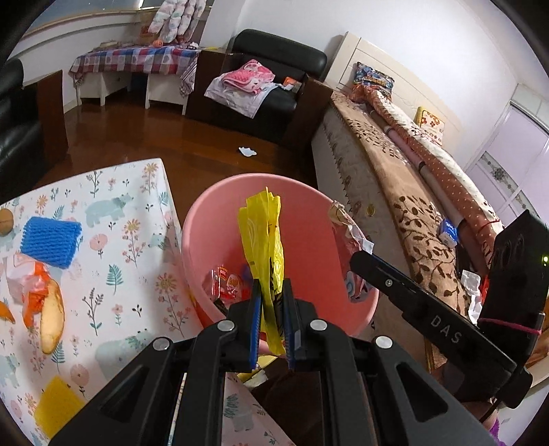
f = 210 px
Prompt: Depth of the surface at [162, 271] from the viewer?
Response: The distance from the camera to the surface at [162, 271] is 17.8 centimeters.

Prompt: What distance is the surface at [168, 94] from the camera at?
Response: From where the picture was taken, the surface at [168, 94] is about 119.1 centimeters away.

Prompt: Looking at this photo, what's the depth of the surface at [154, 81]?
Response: In this image, the depth of the surface at [154, 81] is roughly 108.4 centimeters.

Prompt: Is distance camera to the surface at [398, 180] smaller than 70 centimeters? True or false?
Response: True.

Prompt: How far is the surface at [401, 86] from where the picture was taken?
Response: The surface at [401, 86] has a depth from the camera of 132.3 centimeters.

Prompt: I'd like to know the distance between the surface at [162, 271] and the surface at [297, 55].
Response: From the surface at [162, 271] to the surface at [297, 55] it is 186.8 centimeters.

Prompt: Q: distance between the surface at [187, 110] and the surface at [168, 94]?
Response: From the surface at [187, 110] to the surface at [168, 94] it is 23.0 centimeters.

